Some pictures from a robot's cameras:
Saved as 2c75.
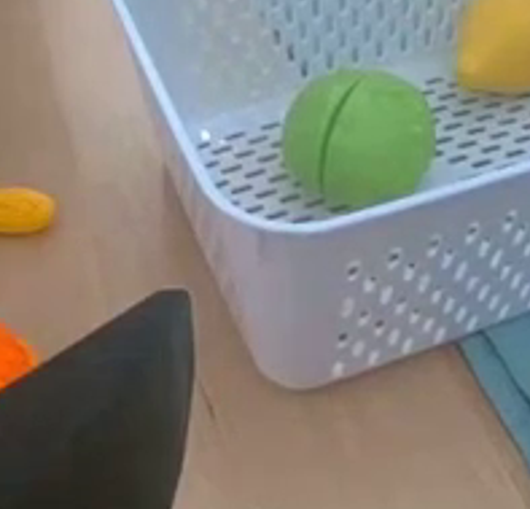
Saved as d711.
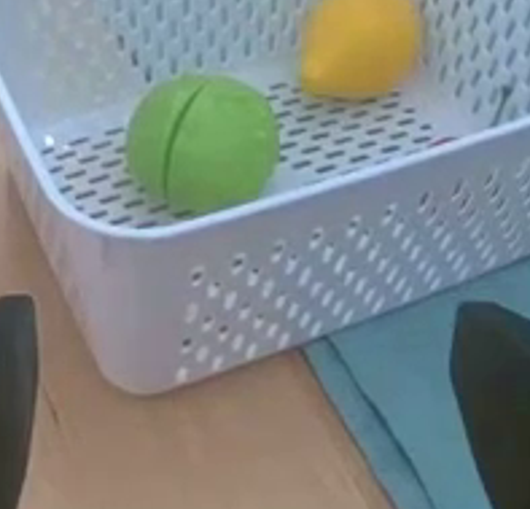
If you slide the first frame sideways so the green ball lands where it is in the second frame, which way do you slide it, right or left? Left
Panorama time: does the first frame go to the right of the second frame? No
